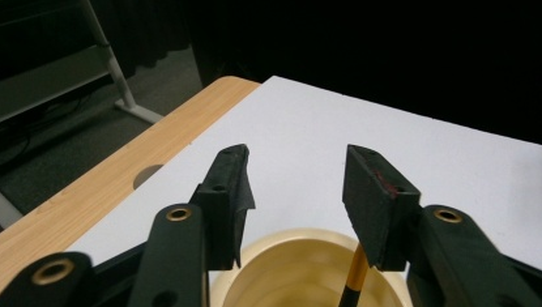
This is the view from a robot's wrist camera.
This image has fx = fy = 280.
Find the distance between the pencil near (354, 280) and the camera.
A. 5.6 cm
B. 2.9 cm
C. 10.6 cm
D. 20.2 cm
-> C
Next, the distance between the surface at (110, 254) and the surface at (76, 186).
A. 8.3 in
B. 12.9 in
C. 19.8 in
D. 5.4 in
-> D
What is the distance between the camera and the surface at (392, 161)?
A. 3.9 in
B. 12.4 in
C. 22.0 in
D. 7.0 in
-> B
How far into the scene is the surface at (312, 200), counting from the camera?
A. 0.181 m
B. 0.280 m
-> B
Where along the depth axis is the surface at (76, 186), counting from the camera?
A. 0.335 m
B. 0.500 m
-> A
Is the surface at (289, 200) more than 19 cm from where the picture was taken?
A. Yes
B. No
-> A
